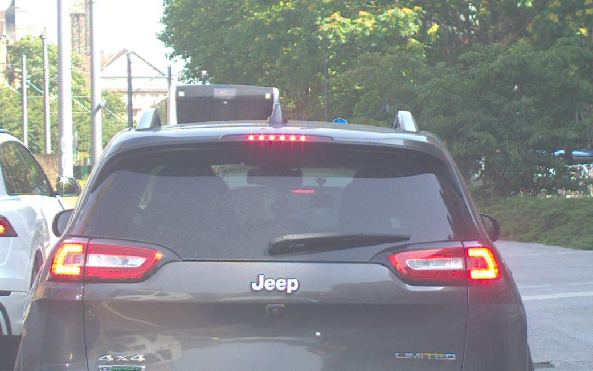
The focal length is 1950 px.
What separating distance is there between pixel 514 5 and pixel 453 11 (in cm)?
419

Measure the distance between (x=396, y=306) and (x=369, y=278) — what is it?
13cm

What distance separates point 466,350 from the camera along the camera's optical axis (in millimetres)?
6351

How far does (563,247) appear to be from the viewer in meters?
28.2

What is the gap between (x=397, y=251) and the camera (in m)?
6.37

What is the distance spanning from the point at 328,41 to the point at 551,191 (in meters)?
32.8

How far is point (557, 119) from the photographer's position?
36.5m

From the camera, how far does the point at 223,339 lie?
6244 millimetres

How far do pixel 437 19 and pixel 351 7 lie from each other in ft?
9.78

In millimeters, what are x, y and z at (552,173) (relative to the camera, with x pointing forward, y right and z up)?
(34901, 4574, 211)

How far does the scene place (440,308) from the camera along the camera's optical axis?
6.36 m

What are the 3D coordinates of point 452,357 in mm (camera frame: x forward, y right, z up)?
(6331, 506, -554)

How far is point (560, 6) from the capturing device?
64916 mm

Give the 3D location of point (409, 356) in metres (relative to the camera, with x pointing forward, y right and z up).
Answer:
(6.33, 0.37, -0.55)

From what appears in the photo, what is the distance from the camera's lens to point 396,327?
6.35 meters

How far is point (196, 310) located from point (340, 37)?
56.3 metres

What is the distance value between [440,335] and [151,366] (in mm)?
942

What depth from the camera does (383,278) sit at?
6315 millimetres
